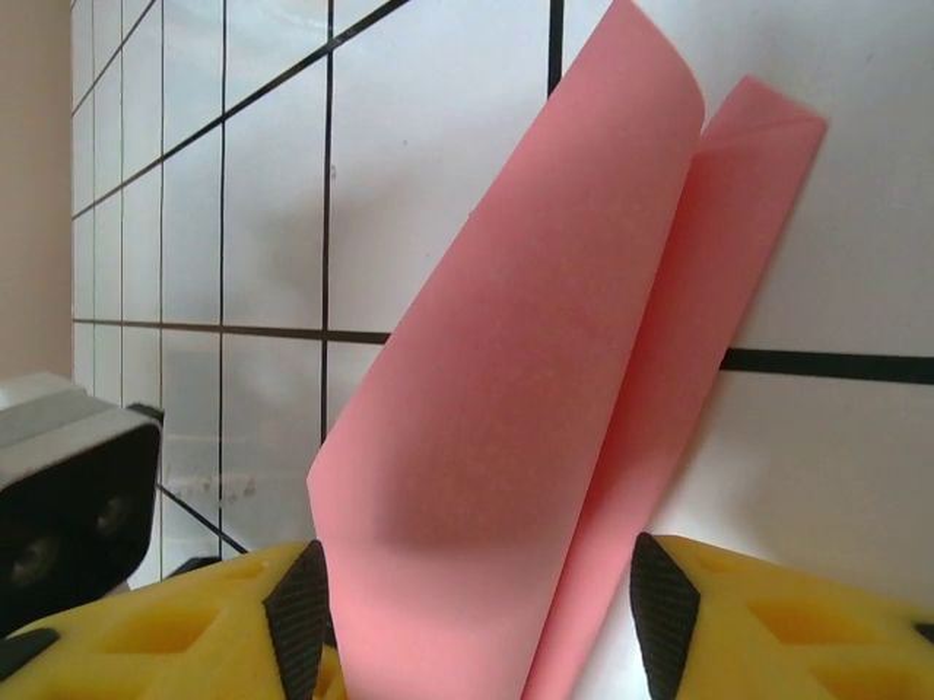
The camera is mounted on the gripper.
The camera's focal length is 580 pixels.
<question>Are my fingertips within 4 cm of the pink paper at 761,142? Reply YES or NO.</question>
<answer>NO</answer>
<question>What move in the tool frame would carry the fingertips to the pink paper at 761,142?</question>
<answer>right 4.7 cm / up 6.2 cm / forward 3.4 cm</answer>
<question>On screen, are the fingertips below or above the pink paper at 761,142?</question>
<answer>below</answer>
